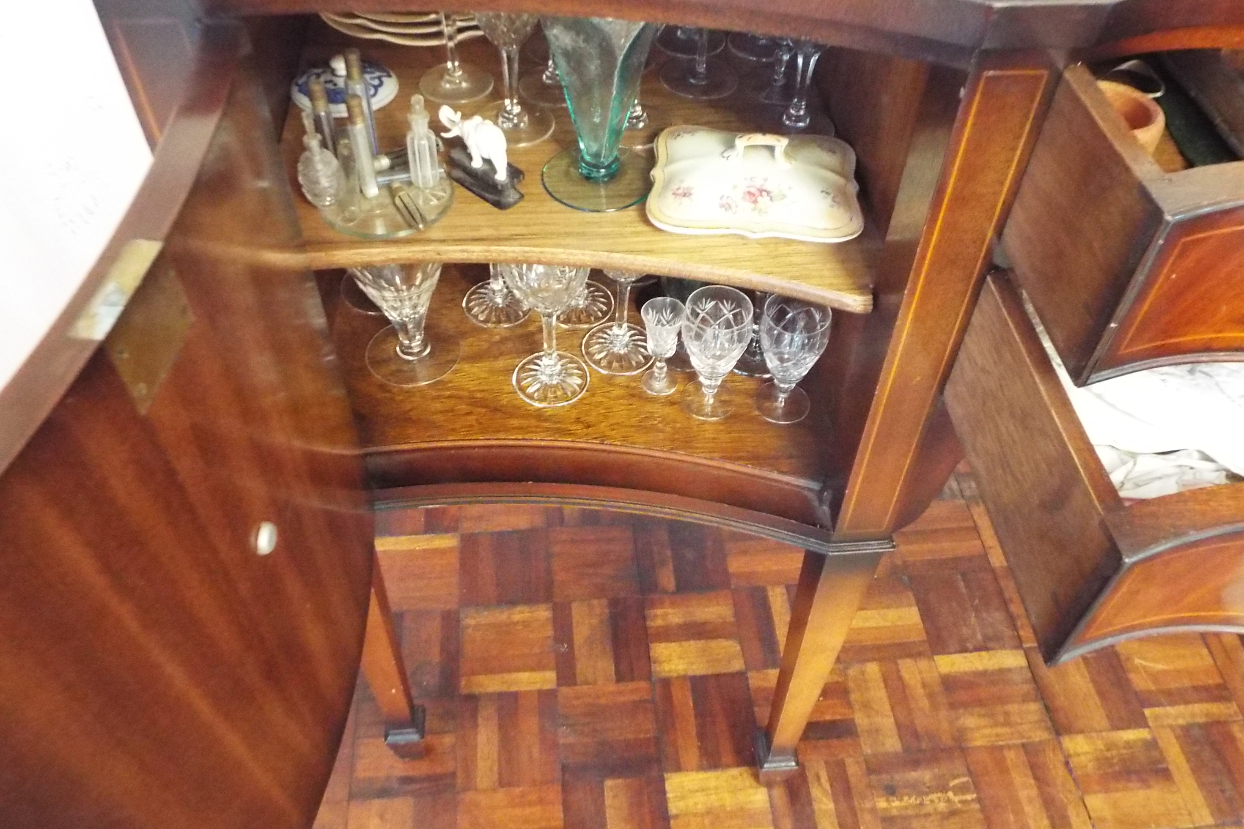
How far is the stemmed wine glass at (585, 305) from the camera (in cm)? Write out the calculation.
Opposite edges: (602, 285), (565, 329)
Real size: about 5.0 cm
Size in the image = sqrt((602 - 565)^2 + (329 - 285)^2) = 57 px
Focal length: about 1020 px
Distance = focal length * real size / size in the image = 1020 * 5.0 / 57 = 89.5 cm
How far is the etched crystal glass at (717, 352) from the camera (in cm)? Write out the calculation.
Opposite edges: (716, 285), (716, 419)
Real size: about 10.7 cm
Size in the image = 419 - 285 = 134 px
Distance = focal length * real size / size in the image = 1020 * 10.7 / 134 = 81.4 cm
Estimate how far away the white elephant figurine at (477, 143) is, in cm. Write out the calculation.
Opposite edges: (439, 107), (507, 174)
Real size: about 6.1 cm
Size in the image = sqrt((507 - 439)^2 + (174 - 107)^2) = 95 px
Distance = focal length * real size / size in the image = 1020 * 6.1 / 95 = 65.5 cm
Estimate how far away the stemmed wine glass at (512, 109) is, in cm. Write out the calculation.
Opposite edges: (512, 13), (518, 146)
Real size: about 9.4 cm
Size in the image = sqrt((518 - 512)^2 + (146 - 13)^2) = 133 px
Distance = focal length * real size / size in the image = 1020 * 9.4 / 133 = 72.1 cm
